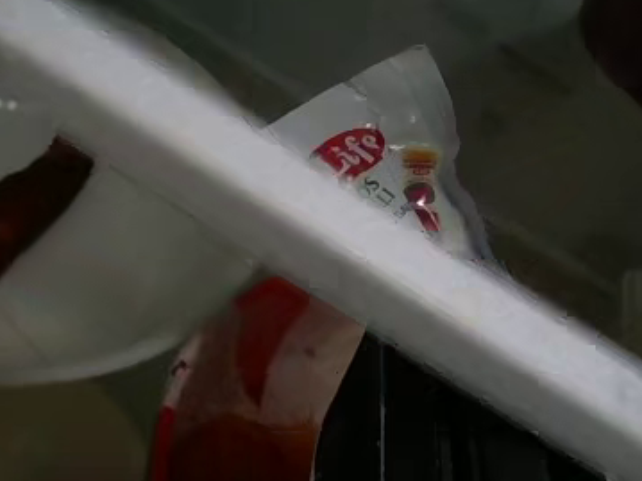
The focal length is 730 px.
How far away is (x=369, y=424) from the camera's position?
0.233 ft

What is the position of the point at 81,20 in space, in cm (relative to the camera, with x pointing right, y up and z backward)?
(-2.1, 1.9, -6.2)

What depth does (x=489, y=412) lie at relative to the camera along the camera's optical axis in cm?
6.7

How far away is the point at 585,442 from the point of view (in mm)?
62

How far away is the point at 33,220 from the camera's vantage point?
0.273 metres

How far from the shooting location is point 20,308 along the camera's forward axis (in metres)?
0.260

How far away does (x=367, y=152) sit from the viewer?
4.64 inches

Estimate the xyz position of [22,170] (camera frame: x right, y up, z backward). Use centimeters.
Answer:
(-11.3, 2.7, -28.0)

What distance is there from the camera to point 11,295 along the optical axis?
0.855ft

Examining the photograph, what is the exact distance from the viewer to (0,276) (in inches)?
10.33

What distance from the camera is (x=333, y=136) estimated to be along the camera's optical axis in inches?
4.78
